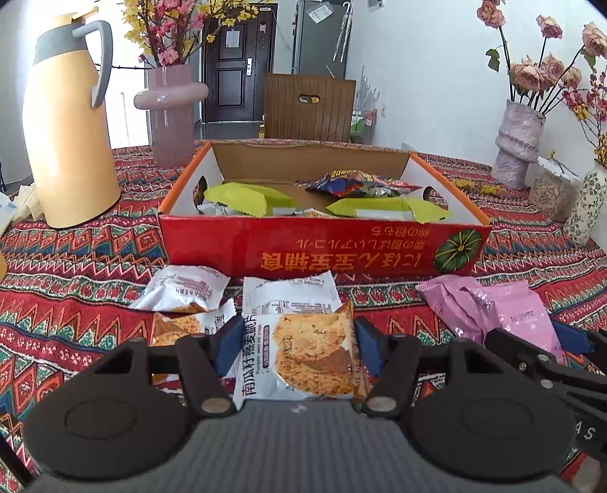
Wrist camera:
- Can you tell how far the open red cardboard box at (326, 248) is from the camera? Reply in plain English.
- 24.1 cm or so.
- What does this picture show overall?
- A black gripper holds a packaged biscuit in front of an open box of snacks, with a jug and flower vases around it.
- Estimate how far from the lens the pink vase at (171, 114) is. Reply in plain English.
- The pink vase at (171, 114) sits about 43.7 cm away.
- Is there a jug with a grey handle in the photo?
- Yes, there is a jug with a grey handle.
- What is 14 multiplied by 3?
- 14 multiplied by 3 is 42.
- What's the range from the camera to the wooden chair at (309, 110)? Reply in plain English.
- That's 110.8 cm.
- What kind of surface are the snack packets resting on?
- A table with a patterned, mostly red cloth
